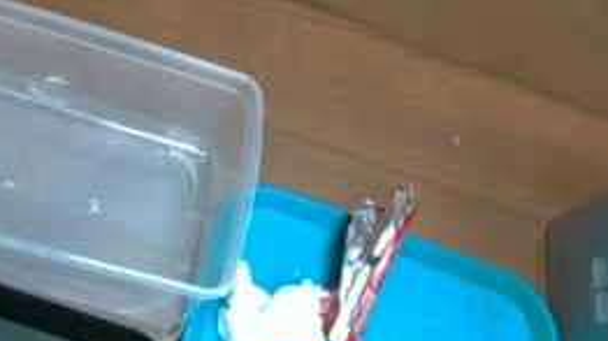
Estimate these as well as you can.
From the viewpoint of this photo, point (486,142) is 785 millimeters away.
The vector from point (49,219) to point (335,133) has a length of 282 millimeters.
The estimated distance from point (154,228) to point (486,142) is 359 millimeters.
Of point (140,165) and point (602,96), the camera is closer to point (140,165).
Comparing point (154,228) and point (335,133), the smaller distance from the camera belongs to point (154,228).
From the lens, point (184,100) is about 590 millimeters away.
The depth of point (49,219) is 558 millimeters.
